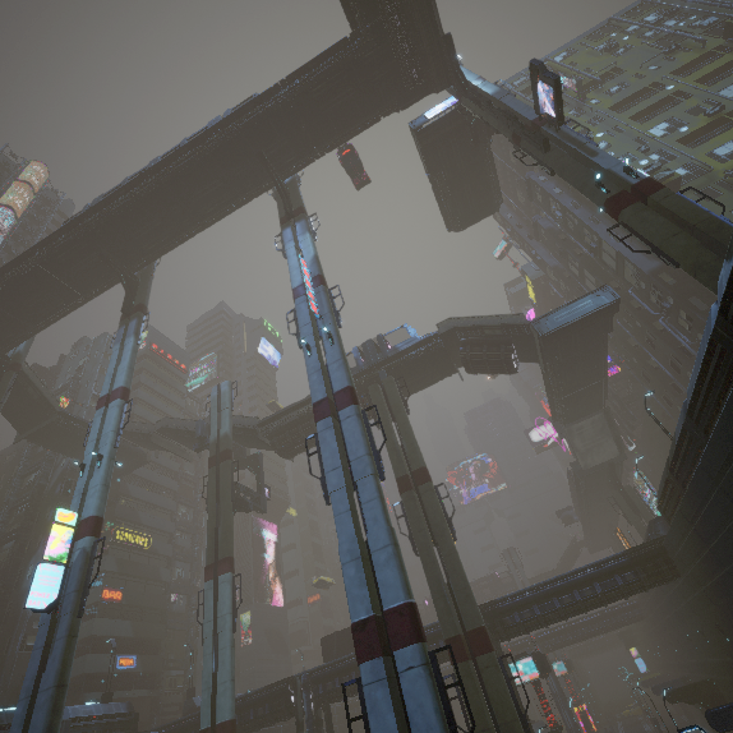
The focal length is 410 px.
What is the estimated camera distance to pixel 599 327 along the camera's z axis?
31741 mm

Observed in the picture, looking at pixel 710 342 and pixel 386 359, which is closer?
pixel 710 342

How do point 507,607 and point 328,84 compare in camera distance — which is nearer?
point 507,607

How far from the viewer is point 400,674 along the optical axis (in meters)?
12.0

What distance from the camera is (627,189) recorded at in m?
18.4

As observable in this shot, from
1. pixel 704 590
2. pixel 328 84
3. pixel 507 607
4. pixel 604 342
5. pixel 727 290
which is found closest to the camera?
pixel 727 290

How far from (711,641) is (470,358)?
2380cm

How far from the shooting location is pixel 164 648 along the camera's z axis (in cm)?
4747

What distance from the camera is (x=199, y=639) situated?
55.1 meters

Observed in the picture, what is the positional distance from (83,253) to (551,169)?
3510 centimetres

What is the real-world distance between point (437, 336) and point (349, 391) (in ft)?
55.9

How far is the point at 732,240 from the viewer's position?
385 inches

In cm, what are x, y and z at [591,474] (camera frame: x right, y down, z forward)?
(2571, 1221, 4661)

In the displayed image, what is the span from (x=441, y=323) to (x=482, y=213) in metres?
13.0

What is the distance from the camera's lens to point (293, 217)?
3008 cm

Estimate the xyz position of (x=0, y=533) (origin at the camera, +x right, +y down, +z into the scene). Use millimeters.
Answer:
(-38724, 17565, 44094)

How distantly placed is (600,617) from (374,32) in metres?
61.4

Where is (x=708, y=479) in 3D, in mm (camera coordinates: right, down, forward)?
(12651, 4157, 15103)

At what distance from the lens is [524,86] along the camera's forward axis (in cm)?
4754

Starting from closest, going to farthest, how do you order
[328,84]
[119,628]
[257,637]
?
1. [328,84]
2. [119,628]
3. [257,637]

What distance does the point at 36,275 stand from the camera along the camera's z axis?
111 ft

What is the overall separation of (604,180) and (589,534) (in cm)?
6663
